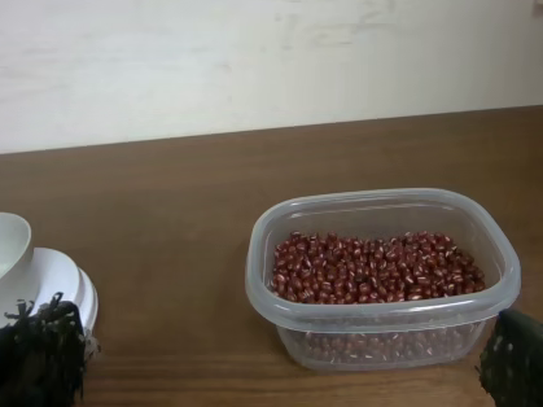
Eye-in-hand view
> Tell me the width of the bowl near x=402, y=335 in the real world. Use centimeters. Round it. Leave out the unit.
15
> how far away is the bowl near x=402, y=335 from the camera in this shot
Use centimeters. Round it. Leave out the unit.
24
